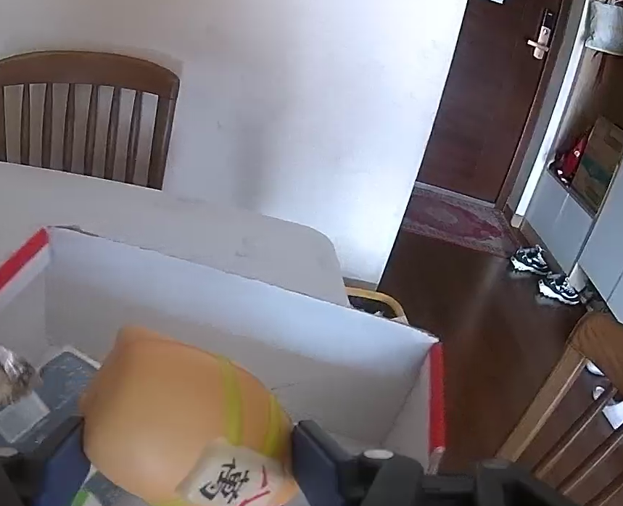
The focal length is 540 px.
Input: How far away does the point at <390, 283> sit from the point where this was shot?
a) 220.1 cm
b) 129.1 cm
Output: a) 220.1 cm
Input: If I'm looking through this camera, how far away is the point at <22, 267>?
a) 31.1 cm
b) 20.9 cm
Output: a) 31.1 cm
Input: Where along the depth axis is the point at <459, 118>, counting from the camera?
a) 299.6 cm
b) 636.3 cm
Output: a) 299.6 cm
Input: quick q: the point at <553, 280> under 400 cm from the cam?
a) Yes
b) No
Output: a) Yes
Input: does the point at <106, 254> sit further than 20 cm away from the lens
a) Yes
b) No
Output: a) Yes
